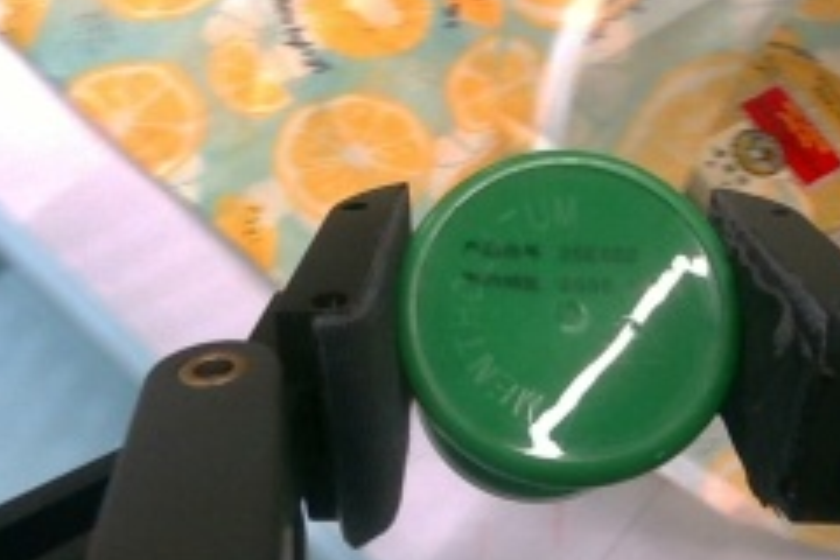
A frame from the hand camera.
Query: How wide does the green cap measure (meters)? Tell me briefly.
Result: The green cap: about 0.035 m.
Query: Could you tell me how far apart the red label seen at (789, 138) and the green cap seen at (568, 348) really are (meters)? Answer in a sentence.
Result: The distance is about 0.204 m.
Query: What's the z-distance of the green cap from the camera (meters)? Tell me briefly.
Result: Roughly 0.078 m from the viewpoint.
